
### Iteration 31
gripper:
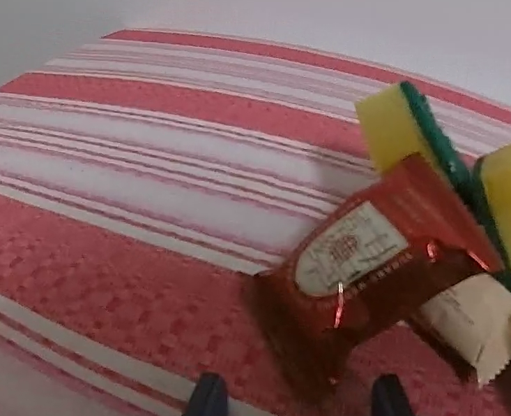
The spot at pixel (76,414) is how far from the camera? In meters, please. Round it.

0.13


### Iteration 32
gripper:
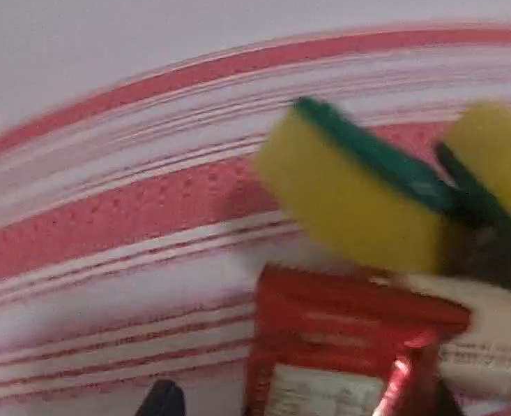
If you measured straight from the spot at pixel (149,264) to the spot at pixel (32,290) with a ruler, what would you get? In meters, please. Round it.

0.08

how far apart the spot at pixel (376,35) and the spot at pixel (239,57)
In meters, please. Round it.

0.13


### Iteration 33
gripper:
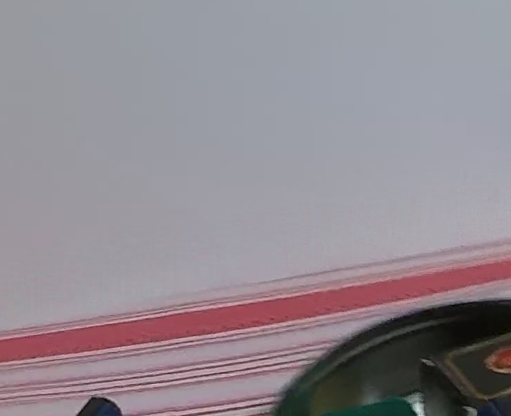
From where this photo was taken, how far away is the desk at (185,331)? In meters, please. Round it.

0.40

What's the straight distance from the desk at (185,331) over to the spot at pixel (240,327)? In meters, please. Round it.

0.05

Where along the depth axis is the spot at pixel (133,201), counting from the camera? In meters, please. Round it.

0.43

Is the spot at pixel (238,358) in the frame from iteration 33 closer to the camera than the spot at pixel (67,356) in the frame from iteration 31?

no

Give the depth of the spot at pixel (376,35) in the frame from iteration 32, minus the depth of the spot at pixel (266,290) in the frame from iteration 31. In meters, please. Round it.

0.21

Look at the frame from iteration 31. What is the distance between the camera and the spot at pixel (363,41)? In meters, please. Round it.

0.47

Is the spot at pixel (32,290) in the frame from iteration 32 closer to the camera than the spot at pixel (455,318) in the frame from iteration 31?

no

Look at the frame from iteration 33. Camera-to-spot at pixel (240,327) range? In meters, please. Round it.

0.39

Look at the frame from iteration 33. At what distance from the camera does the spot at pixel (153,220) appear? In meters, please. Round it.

0.44

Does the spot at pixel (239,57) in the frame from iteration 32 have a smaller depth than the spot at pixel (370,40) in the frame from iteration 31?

yes

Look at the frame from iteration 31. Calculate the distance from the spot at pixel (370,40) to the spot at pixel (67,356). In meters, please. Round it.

0.45

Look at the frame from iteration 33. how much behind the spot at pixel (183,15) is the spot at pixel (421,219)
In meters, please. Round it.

0.10

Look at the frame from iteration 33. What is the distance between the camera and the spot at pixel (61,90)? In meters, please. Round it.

0.39

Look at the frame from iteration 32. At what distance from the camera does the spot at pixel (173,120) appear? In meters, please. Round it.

0.32

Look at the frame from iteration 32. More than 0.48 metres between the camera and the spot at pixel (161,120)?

no

